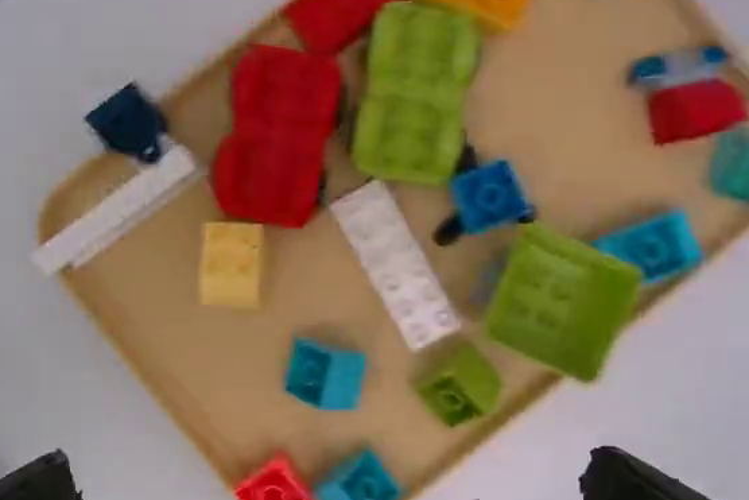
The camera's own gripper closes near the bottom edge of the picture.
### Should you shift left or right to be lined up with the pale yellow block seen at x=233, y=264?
left

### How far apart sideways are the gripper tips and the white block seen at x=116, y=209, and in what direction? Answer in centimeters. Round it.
11 to the left

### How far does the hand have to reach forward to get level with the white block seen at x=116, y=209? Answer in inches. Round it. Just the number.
7

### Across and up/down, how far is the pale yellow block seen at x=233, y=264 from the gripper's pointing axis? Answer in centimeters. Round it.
5 to the left / 4 down

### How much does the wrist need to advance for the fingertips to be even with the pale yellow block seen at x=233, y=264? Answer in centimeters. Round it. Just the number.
19

